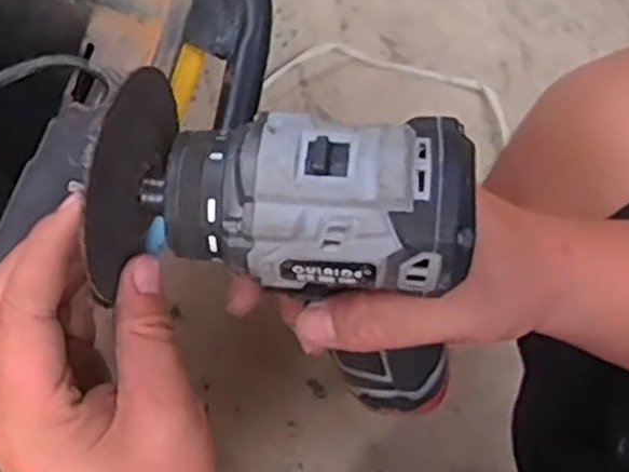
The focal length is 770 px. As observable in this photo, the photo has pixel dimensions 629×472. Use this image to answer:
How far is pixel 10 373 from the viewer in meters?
0.239

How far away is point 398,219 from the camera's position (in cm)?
24.8

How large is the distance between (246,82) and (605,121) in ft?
0.753

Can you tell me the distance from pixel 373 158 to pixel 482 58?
834mm

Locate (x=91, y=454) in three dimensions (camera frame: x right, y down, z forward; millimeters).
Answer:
(-74, 72, 246)

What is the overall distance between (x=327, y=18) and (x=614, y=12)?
1.271 feet

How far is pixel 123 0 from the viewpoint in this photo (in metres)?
0.330

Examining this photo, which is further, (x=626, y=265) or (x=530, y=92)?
(x=530, y=92)

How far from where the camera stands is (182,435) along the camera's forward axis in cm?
26.2

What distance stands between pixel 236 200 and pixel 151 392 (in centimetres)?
7.4

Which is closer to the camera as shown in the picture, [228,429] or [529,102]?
[228,429]

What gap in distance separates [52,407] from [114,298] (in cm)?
4.9

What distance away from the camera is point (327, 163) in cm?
25.0

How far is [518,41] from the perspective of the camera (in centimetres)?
105.5

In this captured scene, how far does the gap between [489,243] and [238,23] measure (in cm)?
15.1

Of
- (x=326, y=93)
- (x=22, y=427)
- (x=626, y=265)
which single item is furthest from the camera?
(x=326, y=93)

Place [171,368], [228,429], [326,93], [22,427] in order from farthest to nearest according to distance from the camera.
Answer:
[326,93] > [228,429] > [171,368] > [22,427]

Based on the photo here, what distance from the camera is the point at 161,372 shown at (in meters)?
0.267

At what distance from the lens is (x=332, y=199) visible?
0.811ft

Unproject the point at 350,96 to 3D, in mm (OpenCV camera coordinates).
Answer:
(42, -179, 1007)

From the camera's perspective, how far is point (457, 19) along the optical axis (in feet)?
3.391

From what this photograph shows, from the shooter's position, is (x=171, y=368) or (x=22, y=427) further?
(x=171, y=368)

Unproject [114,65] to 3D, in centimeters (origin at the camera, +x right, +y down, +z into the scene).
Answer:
(-9.1, -7.8, 33.7)
